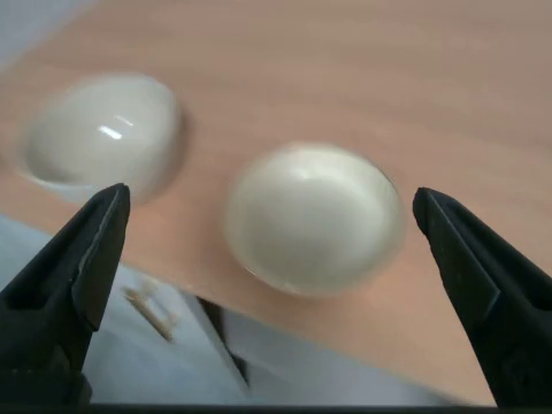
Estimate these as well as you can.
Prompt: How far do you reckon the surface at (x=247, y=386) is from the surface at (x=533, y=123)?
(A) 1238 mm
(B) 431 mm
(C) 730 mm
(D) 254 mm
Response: (C)

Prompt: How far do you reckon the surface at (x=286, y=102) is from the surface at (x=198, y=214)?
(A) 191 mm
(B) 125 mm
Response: (A)

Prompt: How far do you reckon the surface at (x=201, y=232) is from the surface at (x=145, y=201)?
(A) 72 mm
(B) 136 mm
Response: (A)

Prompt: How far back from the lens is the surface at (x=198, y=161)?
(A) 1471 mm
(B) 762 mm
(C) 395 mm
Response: (C)

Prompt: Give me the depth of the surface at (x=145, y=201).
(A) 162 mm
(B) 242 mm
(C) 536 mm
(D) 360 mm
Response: (D)

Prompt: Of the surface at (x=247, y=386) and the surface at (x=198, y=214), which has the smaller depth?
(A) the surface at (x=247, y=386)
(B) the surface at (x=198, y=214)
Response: (B)

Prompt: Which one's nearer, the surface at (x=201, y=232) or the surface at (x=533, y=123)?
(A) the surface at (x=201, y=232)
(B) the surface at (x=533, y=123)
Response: (A)

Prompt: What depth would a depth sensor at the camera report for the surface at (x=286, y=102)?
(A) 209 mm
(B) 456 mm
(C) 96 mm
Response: (B)

